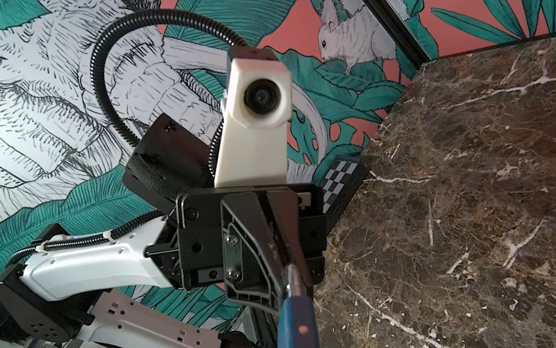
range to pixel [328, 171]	0.84 meters.
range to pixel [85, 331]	0.41 meters.
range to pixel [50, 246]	0.39 meters.
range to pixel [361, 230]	0.61 meters.
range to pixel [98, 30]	0.66 meters.
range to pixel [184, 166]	0.26 meters.
